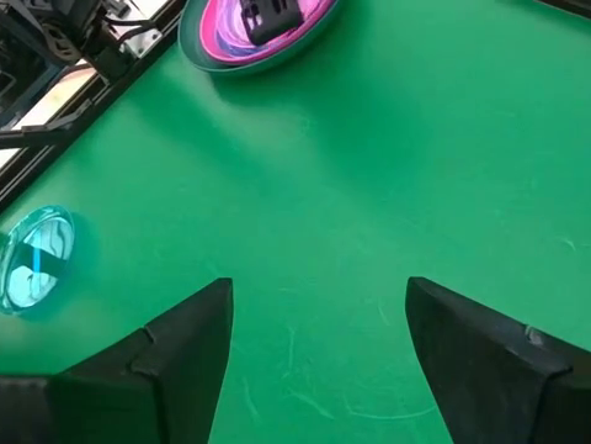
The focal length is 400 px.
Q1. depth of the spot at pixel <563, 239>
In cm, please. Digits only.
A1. 29.7

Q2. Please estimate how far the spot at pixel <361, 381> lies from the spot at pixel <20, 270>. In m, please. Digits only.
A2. 0.485

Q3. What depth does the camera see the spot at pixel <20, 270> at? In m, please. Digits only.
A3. 0.529

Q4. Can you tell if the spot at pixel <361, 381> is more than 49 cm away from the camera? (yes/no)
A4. no

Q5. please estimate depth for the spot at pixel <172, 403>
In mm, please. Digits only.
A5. 63

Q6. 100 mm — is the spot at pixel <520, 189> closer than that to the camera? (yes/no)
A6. no

